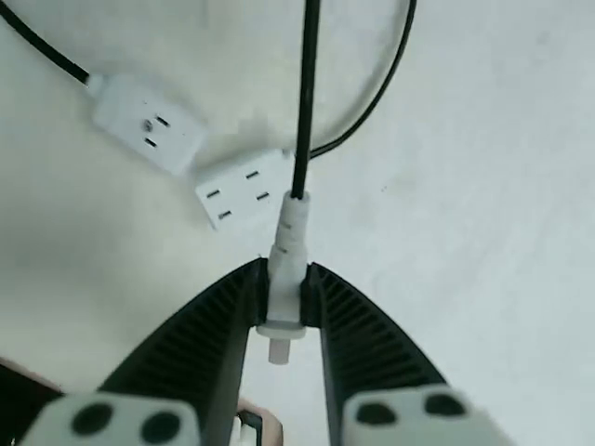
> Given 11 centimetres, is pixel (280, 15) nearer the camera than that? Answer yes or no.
no
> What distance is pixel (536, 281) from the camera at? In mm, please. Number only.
254
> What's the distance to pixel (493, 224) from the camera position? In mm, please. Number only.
242
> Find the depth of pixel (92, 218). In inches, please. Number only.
9.1
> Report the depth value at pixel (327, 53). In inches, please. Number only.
8.3
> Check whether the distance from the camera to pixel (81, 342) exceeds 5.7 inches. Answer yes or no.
yes
